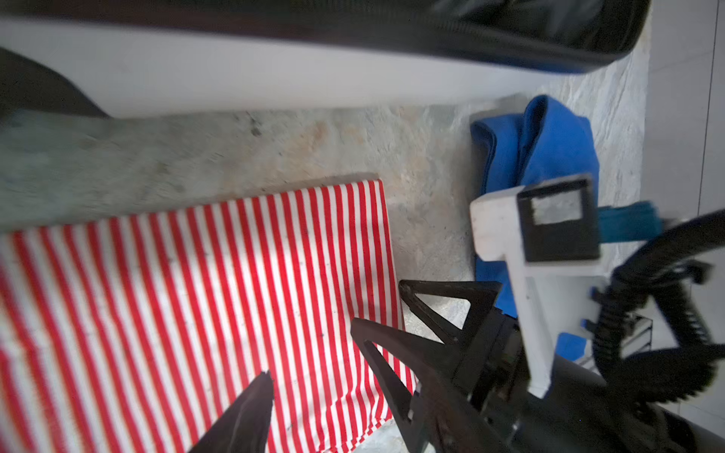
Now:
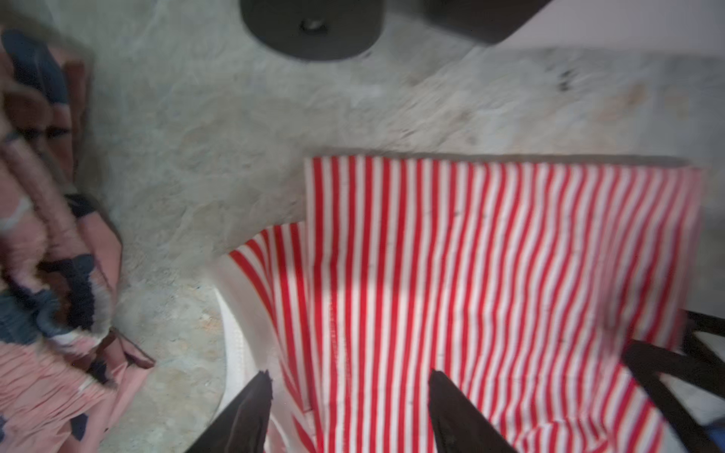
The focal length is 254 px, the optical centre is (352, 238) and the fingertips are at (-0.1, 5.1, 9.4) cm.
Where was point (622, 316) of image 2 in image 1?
[363, 300]
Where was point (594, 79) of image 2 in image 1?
[280, 123]
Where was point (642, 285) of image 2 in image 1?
[366, 272]
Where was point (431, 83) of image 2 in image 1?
[112, 144]
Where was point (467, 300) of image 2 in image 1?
[219, 331]
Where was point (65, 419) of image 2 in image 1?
out of view
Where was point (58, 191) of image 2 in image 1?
out of view
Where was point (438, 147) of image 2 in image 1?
[143, 200]
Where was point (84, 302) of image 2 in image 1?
out of view
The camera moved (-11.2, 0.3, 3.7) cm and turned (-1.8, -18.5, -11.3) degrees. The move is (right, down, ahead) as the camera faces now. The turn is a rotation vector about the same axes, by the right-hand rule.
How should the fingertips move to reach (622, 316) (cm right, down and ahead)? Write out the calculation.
Same point in image 1: (363, 300)
Lens distortion: small
Without the rotation = (363, 300) rotated by (1.8, 18.5, 11.3) degrees = (436, 305)
Disparity in x = 436 − 622 = -186 px
Pixels from centre = 436 − 352 = 84 px
Depth = (focal length × move right − pixels from centre × move ahead) / disparity = (254 × (-11.2) − 84 × 3.7) / (-186) = (-2844.8 − 310.8) / (-186) = -3155.6 / (-186) = 17.0 cm
Right of the camera ≈ 18.2 cm
Down from the camera ≈ 4.9 cm
Offset = (right, down, depth) − fingertips = (18.2, 4.9, 17.0) − (-0.1, 5.1, 9.4) = (18.3, -0.2, 7.6) cm
Would the fingertips close on that exact spot? no
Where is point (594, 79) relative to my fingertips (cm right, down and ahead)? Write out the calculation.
Same point in image 1: (280, 123)
Lens distortion: small
Without the rotation = (280, 123) rotated by (1.8, 18.5, 11.3) degrees = (387, 112)
Disparity in x = 387 − 594 = -207 px
Pixels from centre = 387 − 352 = 35 px
Depth = (focal length × move right − pixels from centre × move ahead) / disparity = (254 × (-11.2) − 35 × 3.7) / (-207) = (-2844.8 − 129.5) / (-207) = -2974.3 / (-207) = 14.4 cm
Right of the camera ≈ 13.8 cm
Down from the camera ≈ -8.5 cm
Offset = (right, down, depth) − fingertips = (13.8, -8.5, 14.4) − (-0.1, 5.1, 9.4) = (13.9, -13.6, 5.0) cm
Would the fingertips close on that exact spot? no
